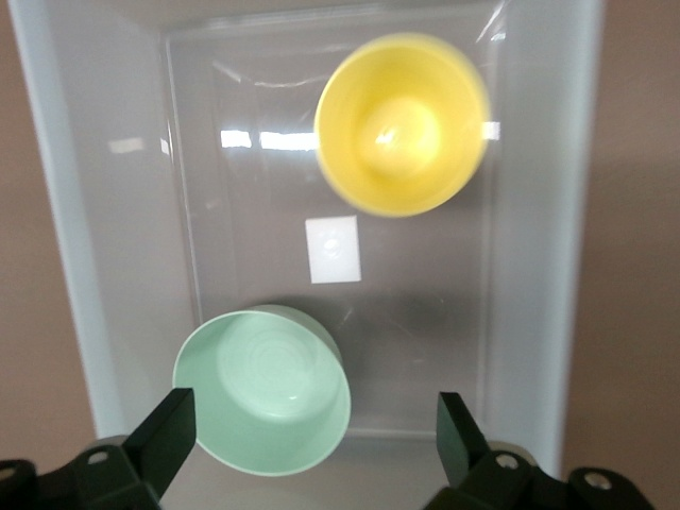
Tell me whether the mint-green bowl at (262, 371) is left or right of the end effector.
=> Left.
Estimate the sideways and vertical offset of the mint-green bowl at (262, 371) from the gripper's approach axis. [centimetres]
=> Left by 5.1 centimeters, down by 3.7 centimeters.
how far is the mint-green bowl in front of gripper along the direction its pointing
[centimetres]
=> 14.8 centimeters.
